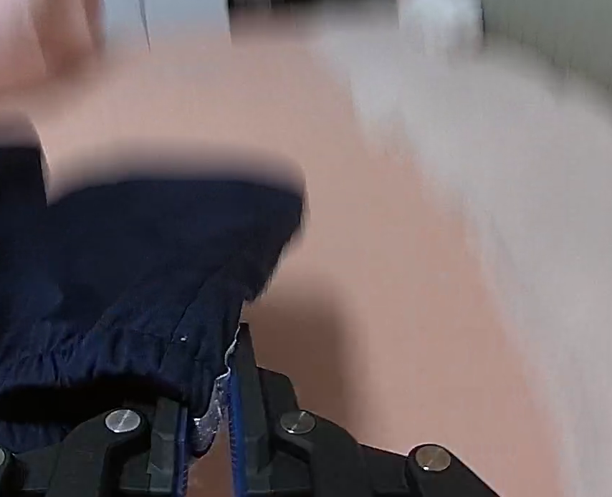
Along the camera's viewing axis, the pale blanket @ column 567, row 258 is 43.3 cm out.
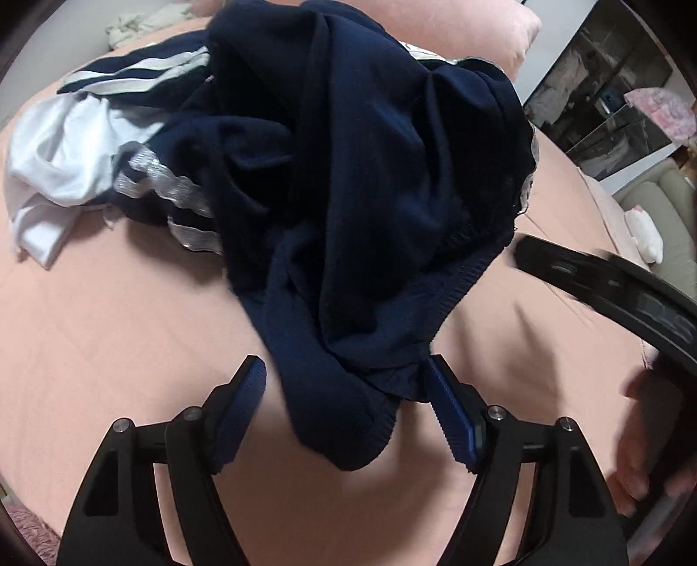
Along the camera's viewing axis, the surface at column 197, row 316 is 14.1 cm out.
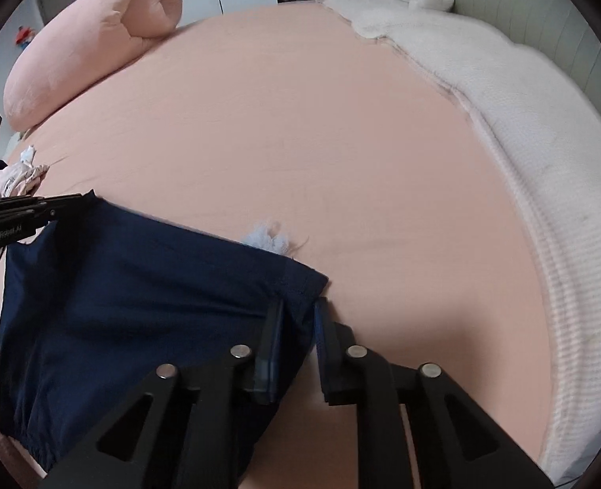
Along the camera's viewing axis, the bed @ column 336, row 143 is 16.0 cm out.
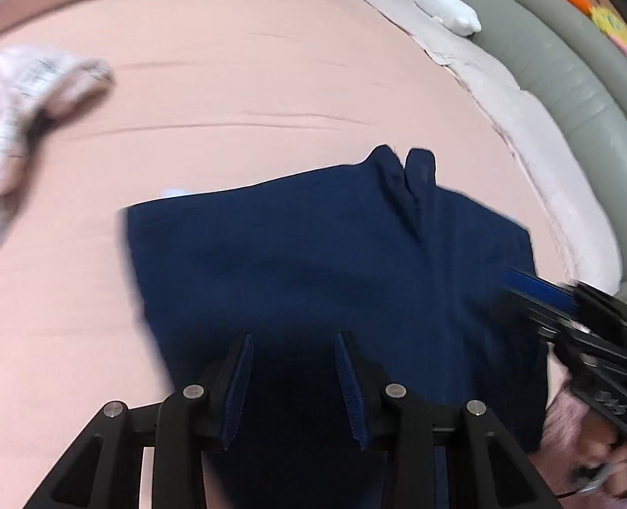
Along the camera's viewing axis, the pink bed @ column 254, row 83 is 22.4 cm out.
